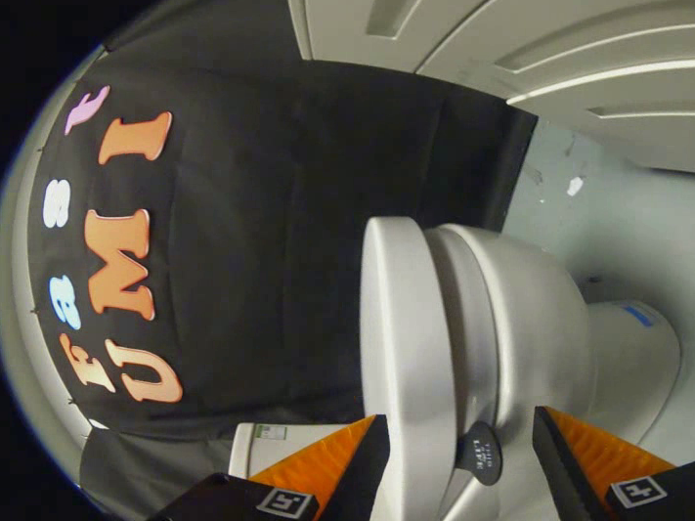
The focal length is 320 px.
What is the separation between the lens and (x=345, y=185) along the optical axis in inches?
42.51

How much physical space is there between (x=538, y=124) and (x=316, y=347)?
4.586 feet

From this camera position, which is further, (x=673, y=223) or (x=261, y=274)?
(x=261, y=274)

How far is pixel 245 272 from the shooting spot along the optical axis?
1.122 m

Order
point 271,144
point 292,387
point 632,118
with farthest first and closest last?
1. point 292,387
2. point 271,144
3. point 632,118

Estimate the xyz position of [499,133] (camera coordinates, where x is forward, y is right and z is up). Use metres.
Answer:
(1.085, 0.566, 0.619)

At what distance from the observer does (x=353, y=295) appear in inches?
48.77

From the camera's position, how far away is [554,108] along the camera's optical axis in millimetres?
272

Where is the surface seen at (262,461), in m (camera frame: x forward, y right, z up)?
(0.469, -0.209, -0.417)

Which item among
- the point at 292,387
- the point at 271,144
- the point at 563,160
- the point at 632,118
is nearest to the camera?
the point at 632,118

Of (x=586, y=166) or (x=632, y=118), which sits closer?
(x=632, y=118)

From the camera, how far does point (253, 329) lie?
1.200 metres

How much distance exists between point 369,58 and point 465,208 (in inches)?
39.16

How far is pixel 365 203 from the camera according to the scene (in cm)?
111.7

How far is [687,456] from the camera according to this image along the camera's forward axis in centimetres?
14.8

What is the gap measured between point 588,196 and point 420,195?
0.632 meters

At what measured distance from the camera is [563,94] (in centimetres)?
22.4

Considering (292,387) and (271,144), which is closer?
(271,144)

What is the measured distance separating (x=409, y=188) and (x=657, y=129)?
3.135ft

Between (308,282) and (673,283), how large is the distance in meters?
1.109

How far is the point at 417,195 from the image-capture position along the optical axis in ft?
3.733

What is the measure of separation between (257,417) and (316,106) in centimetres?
148.4

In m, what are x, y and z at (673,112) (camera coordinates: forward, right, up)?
(0.130, 0.262, 0.171)
